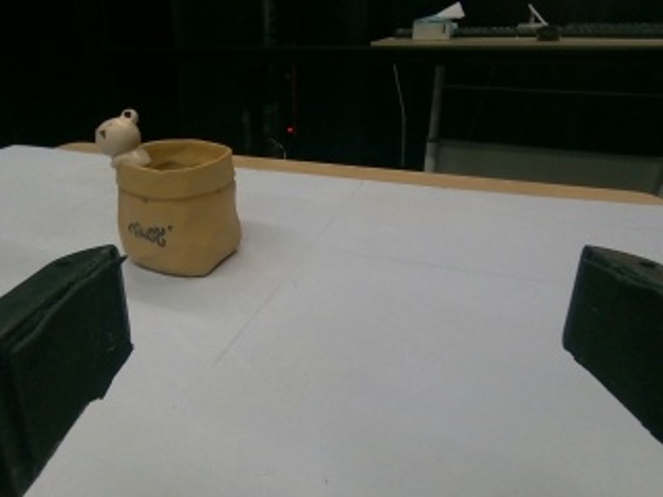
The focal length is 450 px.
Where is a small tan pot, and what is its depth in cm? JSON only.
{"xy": [179, 216], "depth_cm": 28.4}
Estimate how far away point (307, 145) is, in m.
2.004
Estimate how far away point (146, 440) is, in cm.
19.2
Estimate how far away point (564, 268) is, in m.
0.302
